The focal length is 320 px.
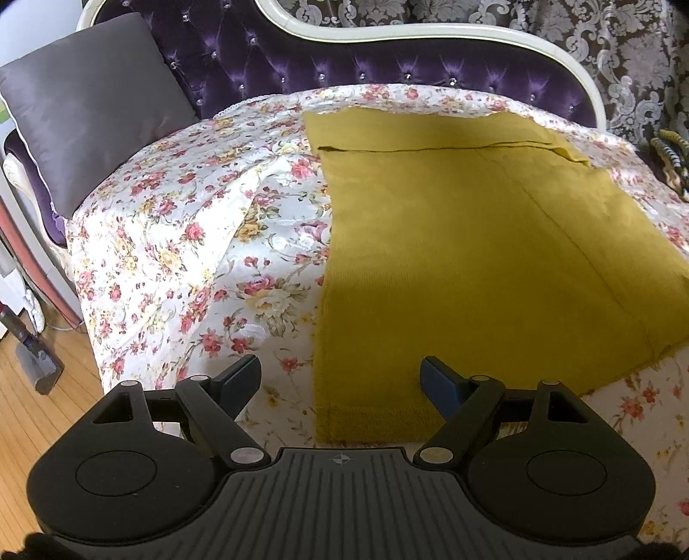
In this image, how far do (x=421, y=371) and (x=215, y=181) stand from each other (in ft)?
1.056

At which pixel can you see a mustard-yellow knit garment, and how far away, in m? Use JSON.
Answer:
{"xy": [473, 258], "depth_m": 0.217}

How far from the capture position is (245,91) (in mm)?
626

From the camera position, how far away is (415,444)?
0.433ft

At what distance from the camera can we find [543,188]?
27.9 centimetres

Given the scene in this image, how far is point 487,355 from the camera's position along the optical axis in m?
0.162

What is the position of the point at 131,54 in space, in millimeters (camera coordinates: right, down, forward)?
(-403, -450, 392)

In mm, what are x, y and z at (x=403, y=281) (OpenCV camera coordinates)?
(41, -4, 206)

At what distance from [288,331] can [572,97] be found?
0.762m

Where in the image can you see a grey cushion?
(86,103)

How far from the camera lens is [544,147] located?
1.202 feet

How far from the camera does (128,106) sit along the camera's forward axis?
41.0 cm

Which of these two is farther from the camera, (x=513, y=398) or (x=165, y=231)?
(x=165, y=231)

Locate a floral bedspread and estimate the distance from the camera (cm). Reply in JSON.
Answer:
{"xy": [181, 241], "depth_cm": 31.9}

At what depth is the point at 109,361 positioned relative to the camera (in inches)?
12.68

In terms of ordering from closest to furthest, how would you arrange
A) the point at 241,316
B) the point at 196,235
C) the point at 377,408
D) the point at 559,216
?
the point at 377,408, the point at 241,316, the point at 559,216, the point at 196,235

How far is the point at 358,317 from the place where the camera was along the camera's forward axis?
0.189m

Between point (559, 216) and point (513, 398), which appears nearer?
point (513, 398)

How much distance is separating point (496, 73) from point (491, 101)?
0.084 m

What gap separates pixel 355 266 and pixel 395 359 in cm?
7.8
